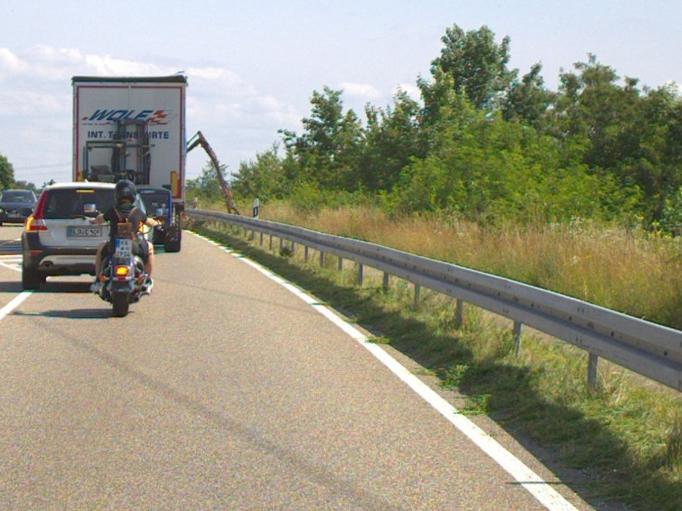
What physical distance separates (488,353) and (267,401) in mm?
4030

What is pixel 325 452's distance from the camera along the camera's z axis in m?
14.9

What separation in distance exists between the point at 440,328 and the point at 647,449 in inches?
465

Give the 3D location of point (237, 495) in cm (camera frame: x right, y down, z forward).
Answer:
(-51, 116, 1288)

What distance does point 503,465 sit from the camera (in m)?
14.4

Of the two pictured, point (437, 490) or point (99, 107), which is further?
point (99, 107)

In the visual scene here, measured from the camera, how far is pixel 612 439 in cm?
1518

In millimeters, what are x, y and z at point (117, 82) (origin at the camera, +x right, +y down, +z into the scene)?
(-5063, -3893, 59494)

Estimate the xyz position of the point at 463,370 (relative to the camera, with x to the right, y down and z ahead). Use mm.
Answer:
(979, 921, 21279)

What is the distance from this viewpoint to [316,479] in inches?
536

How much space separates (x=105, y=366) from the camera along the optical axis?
21.7 metres

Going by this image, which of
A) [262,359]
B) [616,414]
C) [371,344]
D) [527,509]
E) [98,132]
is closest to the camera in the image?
[527,509]

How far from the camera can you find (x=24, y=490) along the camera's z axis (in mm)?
12863

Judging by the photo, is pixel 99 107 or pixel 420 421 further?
pixel 99 107

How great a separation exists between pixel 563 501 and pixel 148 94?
1858 inches

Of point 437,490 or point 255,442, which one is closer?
point 437,490

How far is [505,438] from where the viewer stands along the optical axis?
625 inches

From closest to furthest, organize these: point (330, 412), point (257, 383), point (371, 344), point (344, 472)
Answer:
point (344, 472), point (330, 412), point (257, 383), point (371, 344)

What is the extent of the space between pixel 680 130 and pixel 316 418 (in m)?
60.0

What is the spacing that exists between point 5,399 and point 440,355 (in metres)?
5.73

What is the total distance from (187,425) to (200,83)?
43.4 metres

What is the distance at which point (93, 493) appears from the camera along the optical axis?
1283 cm

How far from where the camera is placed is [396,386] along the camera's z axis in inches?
779
